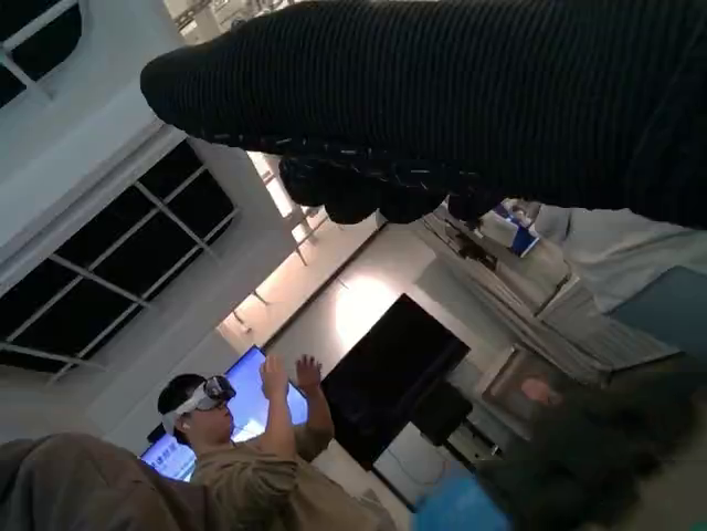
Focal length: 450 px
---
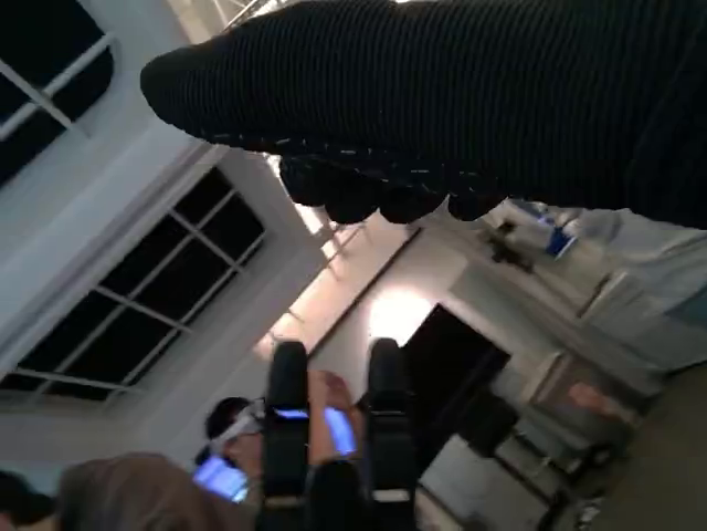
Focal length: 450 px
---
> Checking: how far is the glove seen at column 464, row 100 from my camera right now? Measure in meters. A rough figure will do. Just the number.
0.06
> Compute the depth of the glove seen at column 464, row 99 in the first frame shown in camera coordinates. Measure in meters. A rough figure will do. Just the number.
0.06
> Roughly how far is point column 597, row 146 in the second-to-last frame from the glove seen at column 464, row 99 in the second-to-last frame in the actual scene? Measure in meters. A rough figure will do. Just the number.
0.02
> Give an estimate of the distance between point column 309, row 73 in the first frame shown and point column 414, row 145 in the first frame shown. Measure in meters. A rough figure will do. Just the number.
0.02
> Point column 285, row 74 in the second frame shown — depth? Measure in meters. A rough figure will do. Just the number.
0.07
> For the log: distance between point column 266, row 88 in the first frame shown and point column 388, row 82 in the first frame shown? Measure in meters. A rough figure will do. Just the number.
0.02
